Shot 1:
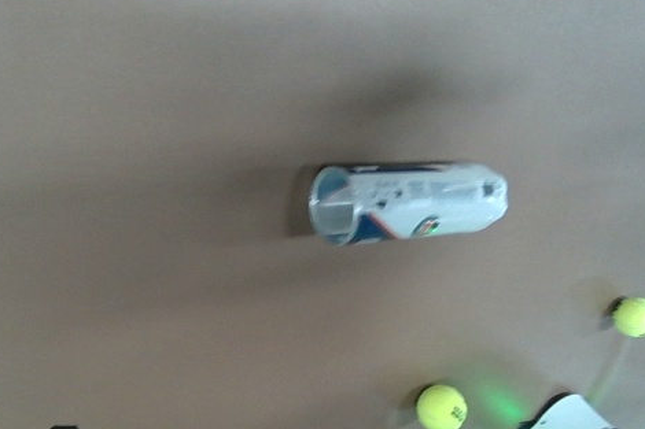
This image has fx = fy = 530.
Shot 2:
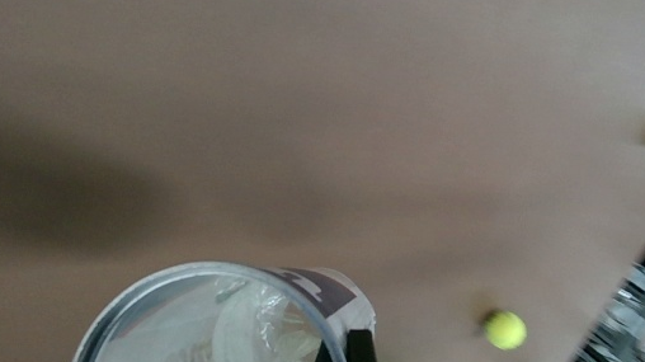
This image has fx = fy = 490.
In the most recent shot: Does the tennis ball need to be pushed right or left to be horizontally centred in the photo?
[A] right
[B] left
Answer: B
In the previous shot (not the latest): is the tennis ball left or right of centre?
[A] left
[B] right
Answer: B
